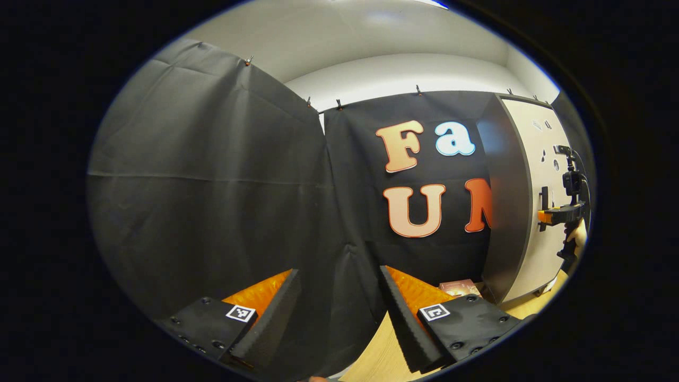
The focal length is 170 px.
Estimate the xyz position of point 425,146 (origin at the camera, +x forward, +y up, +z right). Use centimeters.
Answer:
(82.9, 29.8, 48.9)

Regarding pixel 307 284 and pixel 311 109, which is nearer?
pixel 307 284

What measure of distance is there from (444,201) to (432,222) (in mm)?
142

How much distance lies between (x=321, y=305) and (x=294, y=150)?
2.657 ft

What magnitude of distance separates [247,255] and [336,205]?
2.063 feet

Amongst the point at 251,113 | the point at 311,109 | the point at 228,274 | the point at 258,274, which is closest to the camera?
the point at 228,274

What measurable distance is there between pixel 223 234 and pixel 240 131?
352 mm

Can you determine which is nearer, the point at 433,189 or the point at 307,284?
the point at 307,284

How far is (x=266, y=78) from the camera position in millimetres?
563

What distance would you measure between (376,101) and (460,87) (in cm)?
79.8

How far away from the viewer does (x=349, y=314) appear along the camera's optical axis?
74.9 cm

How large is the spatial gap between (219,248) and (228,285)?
0.12 m

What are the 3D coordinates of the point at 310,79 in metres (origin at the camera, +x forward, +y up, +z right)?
(1.800, 1.758, -0.378)

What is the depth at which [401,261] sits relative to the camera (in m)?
0.88

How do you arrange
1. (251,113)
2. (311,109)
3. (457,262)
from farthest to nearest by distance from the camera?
(311,109)
(457,262)
(251,113)

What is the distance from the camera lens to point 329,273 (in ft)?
2.44

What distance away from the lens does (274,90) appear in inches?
24.26

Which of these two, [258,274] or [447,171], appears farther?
[447,171]

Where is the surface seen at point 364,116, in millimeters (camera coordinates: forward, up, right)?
(997, 568, 169)

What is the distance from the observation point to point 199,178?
1.007 feet

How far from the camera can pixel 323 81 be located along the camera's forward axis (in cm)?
172.5

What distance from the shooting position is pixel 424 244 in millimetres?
818

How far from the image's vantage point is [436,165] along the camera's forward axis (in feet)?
2.62
